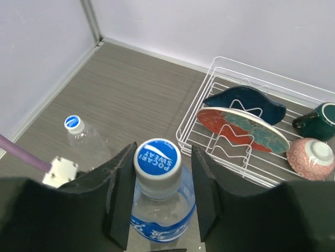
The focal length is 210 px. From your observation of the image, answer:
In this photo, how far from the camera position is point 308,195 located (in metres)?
0.03

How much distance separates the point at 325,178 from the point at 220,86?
15.42 inches

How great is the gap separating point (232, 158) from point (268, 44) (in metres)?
0.34

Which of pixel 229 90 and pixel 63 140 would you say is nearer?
pixel 229 90

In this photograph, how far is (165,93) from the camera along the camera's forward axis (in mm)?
678

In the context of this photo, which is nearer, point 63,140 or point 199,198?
point 199,198

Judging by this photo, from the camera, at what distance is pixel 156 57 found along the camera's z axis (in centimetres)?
76.1

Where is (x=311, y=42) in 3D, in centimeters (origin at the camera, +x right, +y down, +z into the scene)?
(37.5, -21.7, 53.0)

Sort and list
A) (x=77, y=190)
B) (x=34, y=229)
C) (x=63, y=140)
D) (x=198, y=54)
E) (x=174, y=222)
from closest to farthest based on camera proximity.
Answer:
(x=34, y=229) → (x=77, y=190) → (x=174, y=222) → (x=63, y=140) → (x=198, y=54)

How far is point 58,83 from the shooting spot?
0.74 m

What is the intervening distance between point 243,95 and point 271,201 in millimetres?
518

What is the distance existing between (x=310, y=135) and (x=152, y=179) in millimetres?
595

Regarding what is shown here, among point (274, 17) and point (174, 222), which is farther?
point (274, 17)

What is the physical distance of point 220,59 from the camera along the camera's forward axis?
0.69 meters

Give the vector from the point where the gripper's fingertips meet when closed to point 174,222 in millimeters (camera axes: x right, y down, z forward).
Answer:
(8, 56, 6)

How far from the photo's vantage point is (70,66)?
772mm

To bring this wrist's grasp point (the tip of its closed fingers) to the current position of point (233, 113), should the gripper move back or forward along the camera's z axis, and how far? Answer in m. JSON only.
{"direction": "forward", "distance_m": 0.240}

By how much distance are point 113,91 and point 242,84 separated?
1.426ft

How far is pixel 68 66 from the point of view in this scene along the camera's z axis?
766 mm

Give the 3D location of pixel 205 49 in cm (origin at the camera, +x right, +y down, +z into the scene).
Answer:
(12.4, -25.6, 68.4)

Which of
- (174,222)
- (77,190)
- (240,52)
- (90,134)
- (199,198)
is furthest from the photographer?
(240,52)

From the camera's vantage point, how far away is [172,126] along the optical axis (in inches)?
24.29

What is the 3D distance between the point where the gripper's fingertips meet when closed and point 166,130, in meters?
0.46

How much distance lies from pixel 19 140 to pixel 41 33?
33.0cm

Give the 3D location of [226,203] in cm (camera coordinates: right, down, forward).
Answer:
(1.8, 2.4, 6.4)

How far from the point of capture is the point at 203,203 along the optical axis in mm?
106

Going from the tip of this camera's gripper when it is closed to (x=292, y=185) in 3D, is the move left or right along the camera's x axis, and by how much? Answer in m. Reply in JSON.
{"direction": "right", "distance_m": 0.025}
